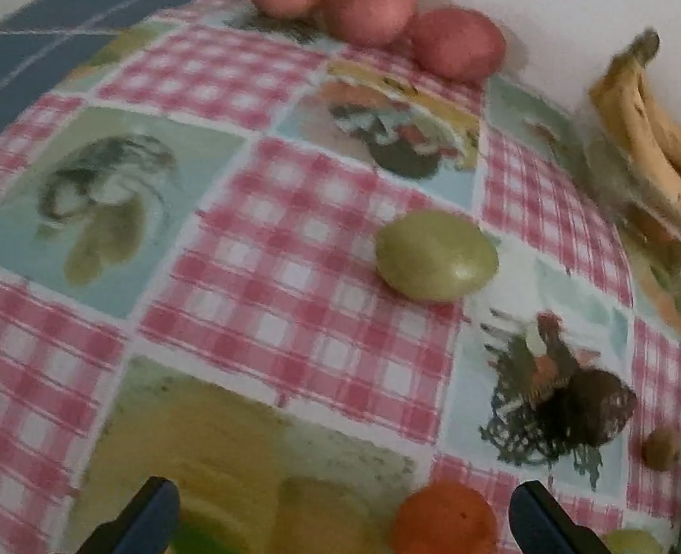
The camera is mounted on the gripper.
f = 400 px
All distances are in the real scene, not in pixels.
Find the distance between the point at (650, 207) and the point at (221, 258).
=> 30.2 centimeters
Find the distance between the point at (334, 536) and the point at (565, 223).
=> 23.1 centimeters
Find the distance between the point at (638, 141) and the point at (607, 77).
=> 7.5 centimeters
How far back from the lens is the point at (221, 258)?
=> 16.1 centimeters
Depth estimate for the point at (650, 207), please.
=> 23.8 centimeters
Can you tell me whether the point at (132, 186) or the point at (334, 536) is closer to the camera?
=> The point at (334, 536)
